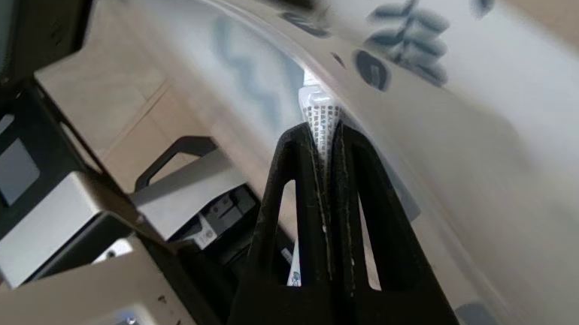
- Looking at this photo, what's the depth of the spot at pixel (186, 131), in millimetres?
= 1256
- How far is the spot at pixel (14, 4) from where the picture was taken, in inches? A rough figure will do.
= 6
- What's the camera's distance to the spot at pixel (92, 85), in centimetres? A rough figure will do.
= 140
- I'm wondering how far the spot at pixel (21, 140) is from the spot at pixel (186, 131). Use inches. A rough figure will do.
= 28
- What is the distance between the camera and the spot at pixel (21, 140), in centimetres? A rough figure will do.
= 54
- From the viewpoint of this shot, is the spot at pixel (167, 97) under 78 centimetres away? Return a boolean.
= false
